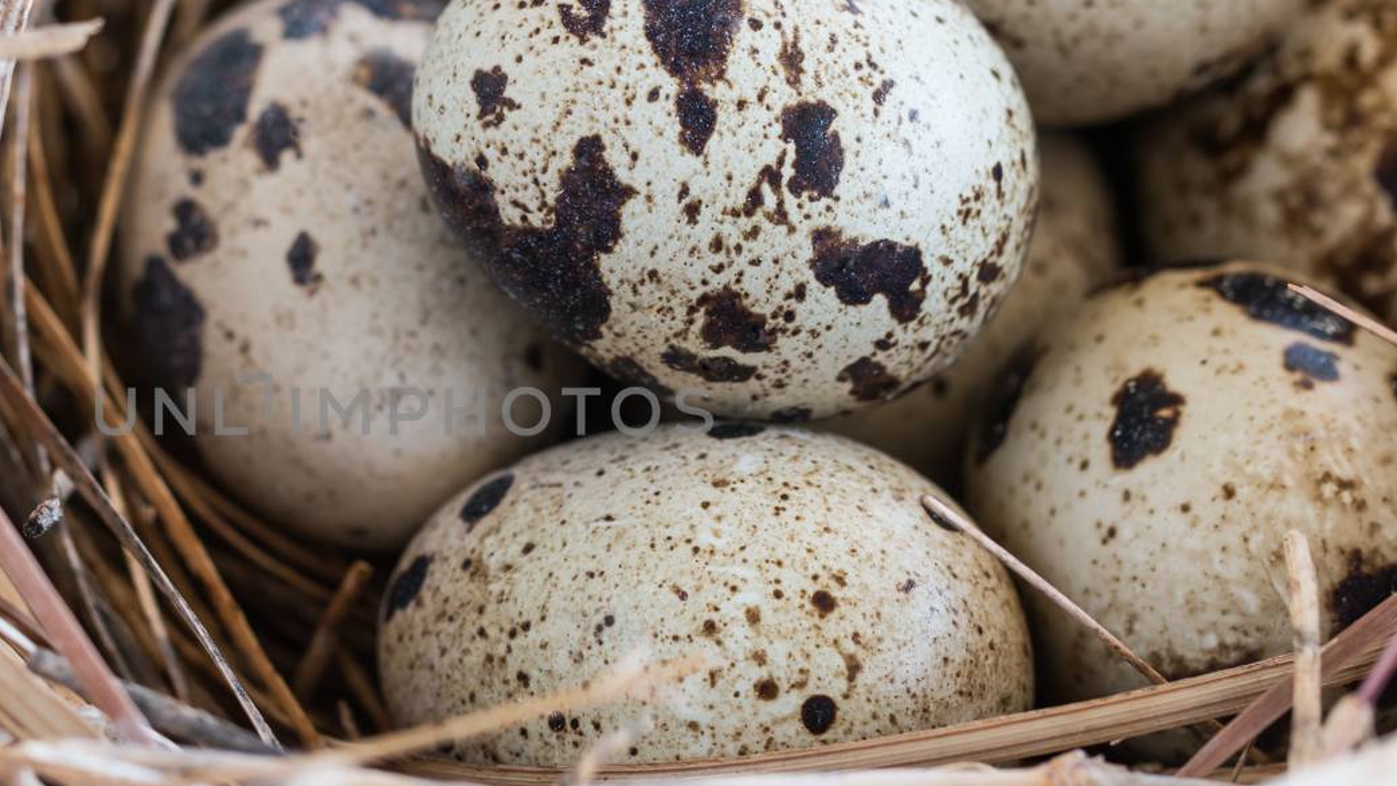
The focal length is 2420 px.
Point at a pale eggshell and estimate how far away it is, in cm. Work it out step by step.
Pixel: (727, 598)
Edges: (398, 573), (1022, 708)
Span in the image = √((1022 − 398)² + (708 − 573)²) = 638 px
Actual span ≈ 3.2 cm
Distance from the camera = focal length × actual span ÷ span in the image = 2420 × 3.2 ÷ 638 = 12.1 cm
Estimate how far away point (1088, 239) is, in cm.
14.7
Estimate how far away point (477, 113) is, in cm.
12.0
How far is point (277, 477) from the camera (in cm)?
14.1
